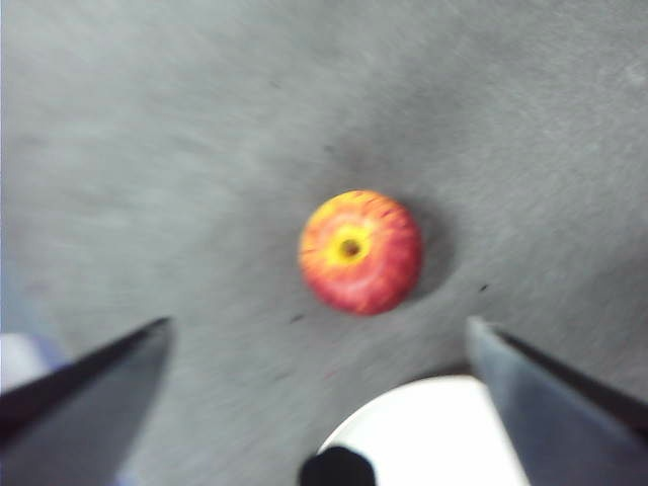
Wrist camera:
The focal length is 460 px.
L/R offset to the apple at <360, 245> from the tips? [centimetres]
Right: 1.6 centimetres.
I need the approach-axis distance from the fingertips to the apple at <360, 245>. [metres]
Approx. 0.109 metres.
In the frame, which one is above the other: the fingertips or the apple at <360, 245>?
The apple at <360, 245>.
